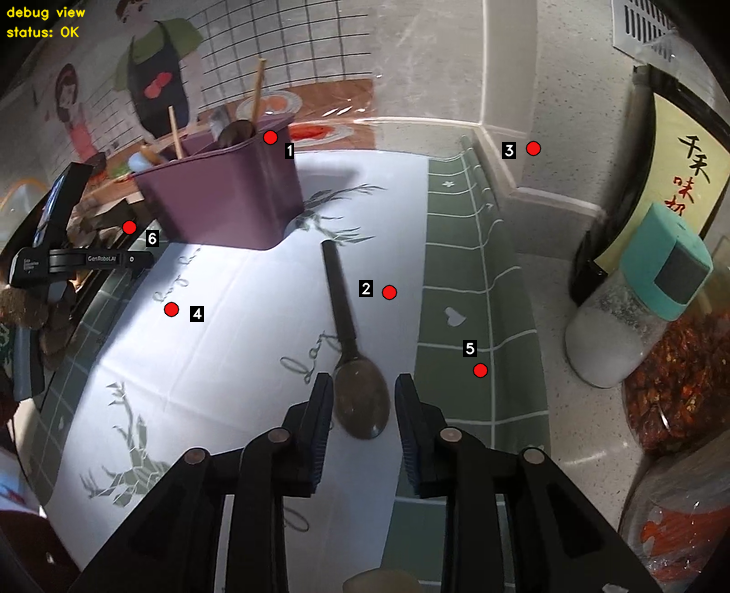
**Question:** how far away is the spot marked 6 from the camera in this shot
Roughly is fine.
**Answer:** about 32 cm

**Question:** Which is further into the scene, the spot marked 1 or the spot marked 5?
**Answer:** the spot marked 1

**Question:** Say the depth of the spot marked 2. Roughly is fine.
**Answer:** about 20 cm

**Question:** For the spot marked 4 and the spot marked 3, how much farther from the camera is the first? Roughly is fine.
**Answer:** about 6 cm

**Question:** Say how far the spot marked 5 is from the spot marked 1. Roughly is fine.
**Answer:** about 23 cm

